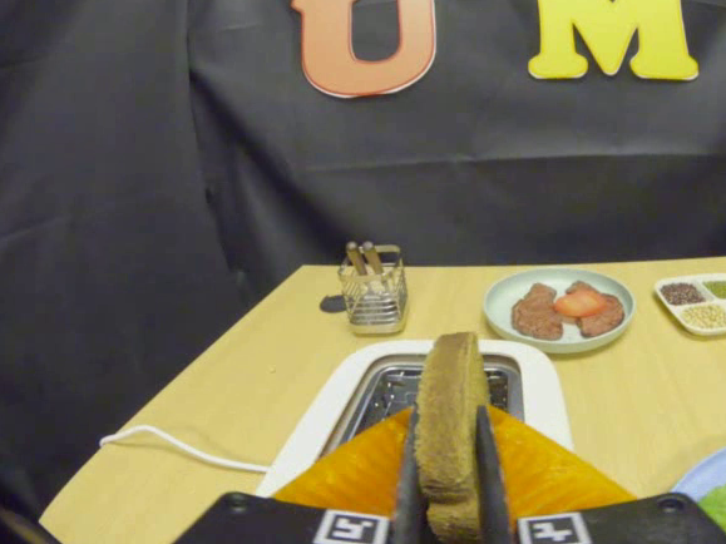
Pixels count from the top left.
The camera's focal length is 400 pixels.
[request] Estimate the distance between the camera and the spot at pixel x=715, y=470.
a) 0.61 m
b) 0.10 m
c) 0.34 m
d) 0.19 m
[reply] d)
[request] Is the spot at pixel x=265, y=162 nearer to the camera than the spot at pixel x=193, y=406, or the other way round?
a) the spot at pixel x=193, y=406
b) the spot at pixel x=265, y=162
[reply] a)
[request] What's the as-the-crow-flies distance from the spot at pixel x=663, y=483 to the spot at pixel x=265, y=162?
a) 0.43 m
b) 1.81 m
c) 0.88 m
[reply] c)
